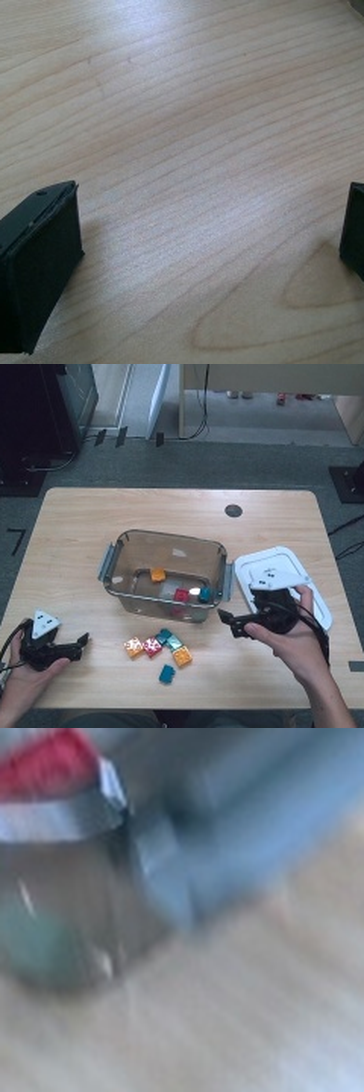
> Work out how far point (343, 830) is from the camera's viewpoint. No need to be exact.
about 275 mm
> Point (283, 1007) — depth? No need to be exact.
about 245 mm
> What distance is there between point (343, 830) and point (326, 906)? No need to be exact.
about 31 mm
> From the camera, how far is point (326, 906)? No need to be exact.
about 261 mm
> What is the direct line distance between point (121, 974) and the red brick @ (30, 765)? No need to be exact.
about 86 mm
